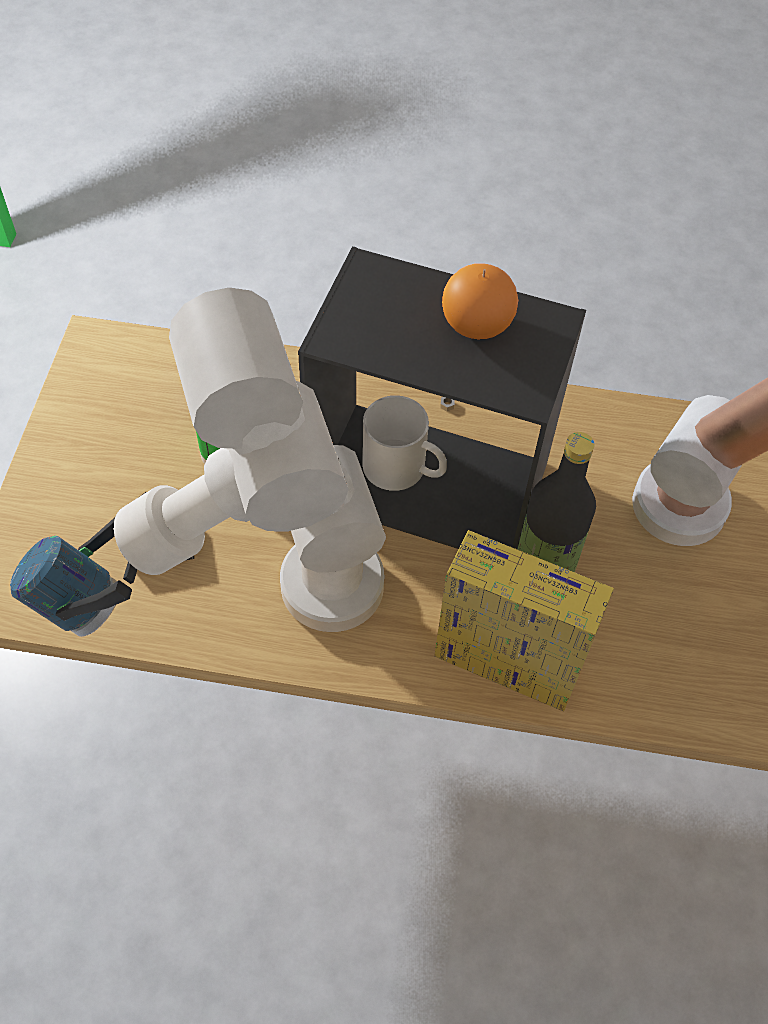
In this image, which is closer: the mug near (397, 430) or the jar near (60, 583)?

The jar, it seems.

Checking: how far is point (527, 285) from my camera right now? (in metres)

Somewhere near 2.66m.

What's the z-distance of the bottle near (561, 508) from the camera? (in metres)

The bottle near (561, 508) sits about 1.26m away.

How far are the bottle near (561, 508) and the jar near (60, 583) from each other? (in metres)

~0.56m

